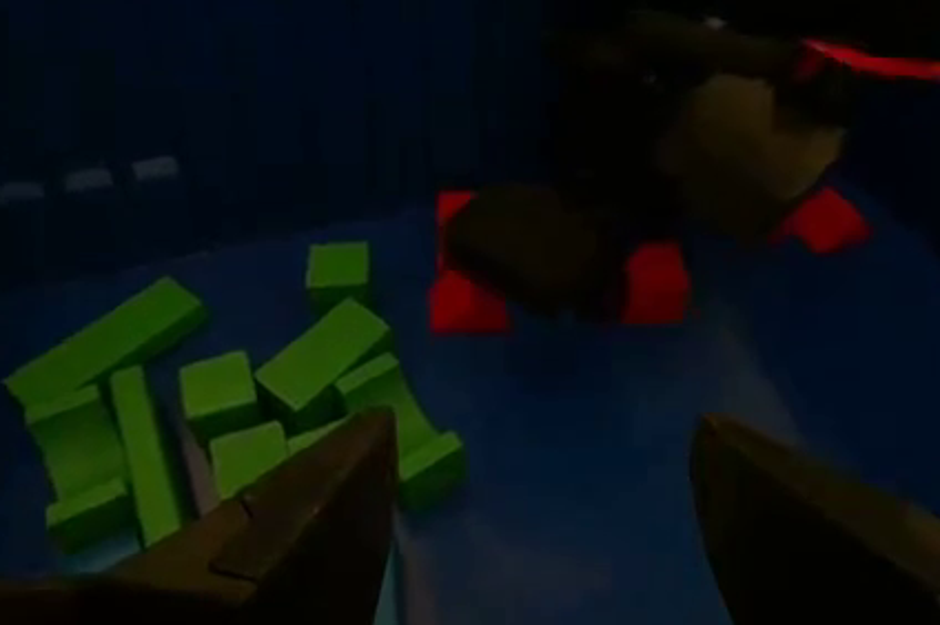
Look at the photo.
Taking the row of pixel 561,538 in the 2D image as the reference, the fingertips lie above it.
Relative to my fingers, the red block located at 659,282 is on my right.
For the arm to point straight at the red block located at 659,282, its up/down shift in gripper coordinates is 6 cm down.
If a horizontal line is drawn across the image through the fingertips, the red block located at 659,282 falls above it.
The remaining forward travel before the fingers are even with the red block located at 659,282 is 25 cm.
